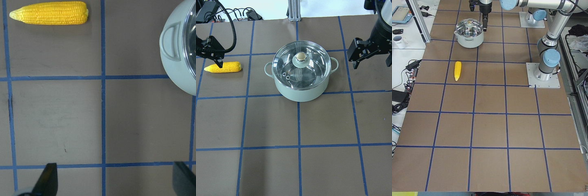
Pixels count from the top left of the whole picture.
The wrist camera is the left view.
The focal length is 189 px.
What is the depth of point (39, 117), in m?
0.49
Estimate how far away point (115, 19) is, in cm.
46.8
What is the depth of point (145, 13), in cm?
46.8
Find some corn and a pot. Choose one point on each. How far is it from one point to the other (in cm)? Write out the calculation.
Corn: pixel (50, 13), depth: about 42.3 cm
Pot: pixel (179, 69), depth: about 38.6 cm
Gap across the image: about 30.1 cm
Depth gap = 42.3 - 38.6 = 3.7 cm
Total distance = sqrt(gap across the image^2 + depth gap^2) = sqrt(30.1^2 + 3.7^2) = 30.3 cm
